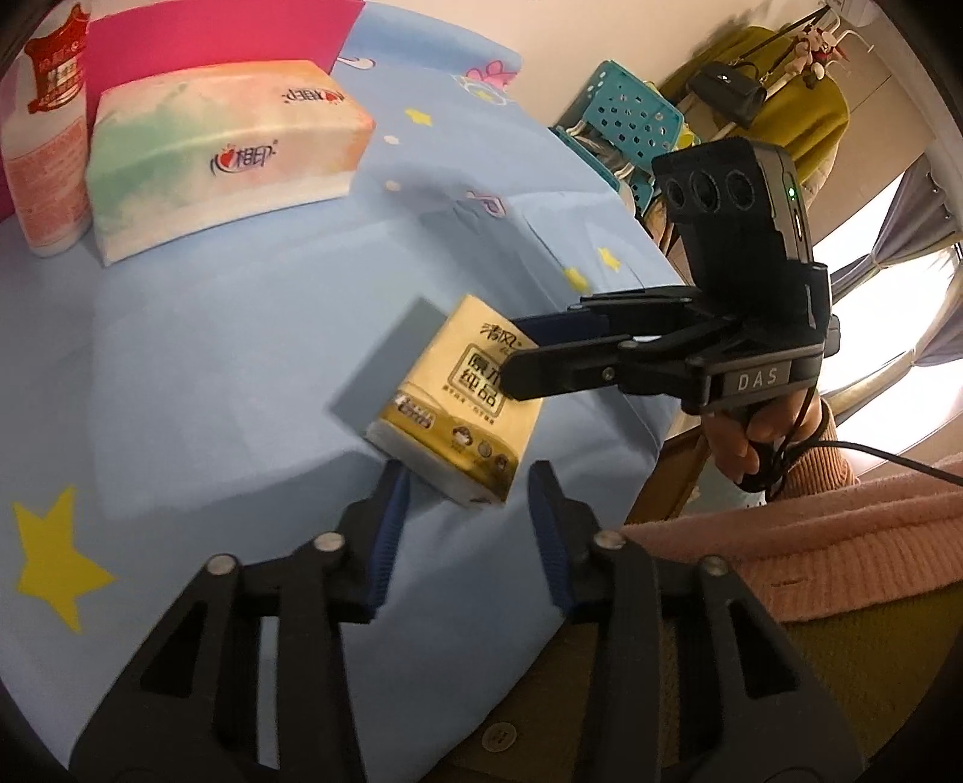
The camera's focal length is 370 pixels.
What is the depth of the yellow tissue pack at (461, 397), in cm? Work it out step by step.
True span ≈ 5.0 cm
Opposite edges: (414, 363), (527, 444)
Span in pixels = sqrt((527 - 414)^2 + (444 - 363)^2) = 139 px
Distance from the camera = focal length * true span / span in pixels = 370 * 5.0 / 139 = 13.3 cm
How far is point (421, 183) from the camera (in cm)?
20.9
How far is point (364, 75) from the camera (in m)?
0.25
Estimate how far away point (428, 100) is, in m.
0.28
